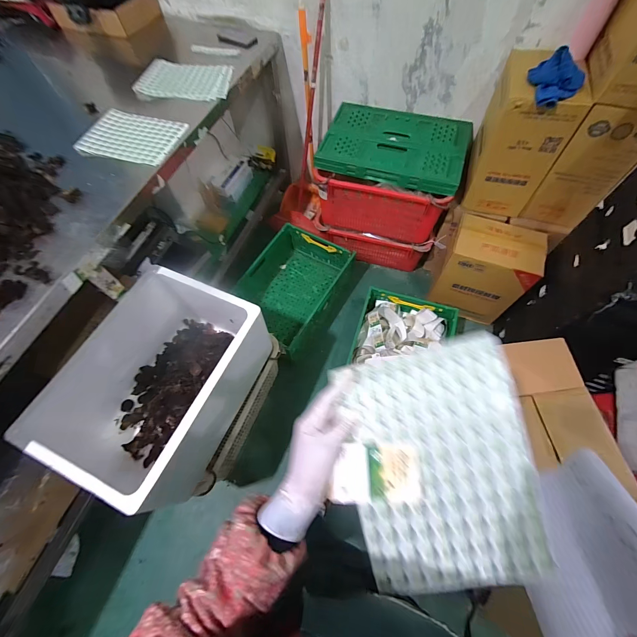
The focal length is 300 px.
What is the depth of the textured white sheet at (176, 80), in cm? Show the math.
Edges: (139, 77), (230, 85)
Actual size ≈ 32.0 cm
Size in the image = sqrt((230 - 139)^2 + (85 - 77)^2) = 91 px
Depth = focal length * actual size / size in the image = 300 * 32.0 / 91 = 105.5 cm
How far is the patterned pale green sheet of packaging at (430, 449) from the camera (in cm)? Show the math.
Edges: (443, 341), (443, 593)
Actual size ≈ 29.7 cm
Size in the image = 593 - 341 = 252 px
Depth = focal length * actual size / size in the image = 300 * 29.7 / 252 = 35.4 cm
